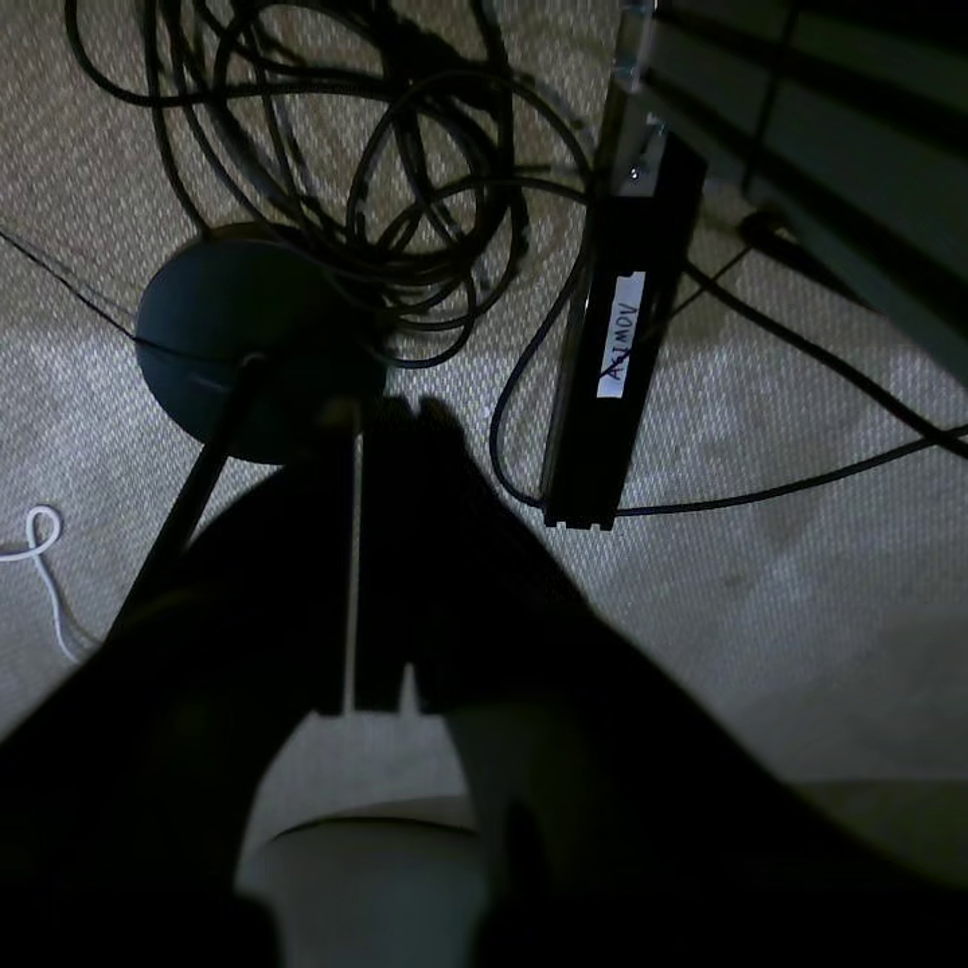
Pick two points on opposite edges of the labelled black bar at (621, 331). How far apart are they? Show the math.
Physical size ≈ 7.6 cm
Edge pixels: (573, 318), (658, 341)
Size in pixels = sqrt((658 - 573)^2 + (341 - 318)^2) = 88 px
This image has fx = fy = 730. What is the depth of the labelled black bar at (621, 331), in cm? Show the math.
Depth = focal length * physical size / size in pixels = 730 * 7.6 / 88 = 63.0 cm
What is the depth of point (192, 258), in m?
0.64
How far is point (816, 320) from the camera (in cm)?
61.0
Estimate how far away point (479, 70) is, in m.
0.54
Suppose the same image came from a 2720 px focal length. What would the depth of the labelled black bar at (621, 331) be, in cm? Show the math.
Depth = focal length * physical size / size in pixels = 2720 * 7.6 / 88 = 234.9 cm
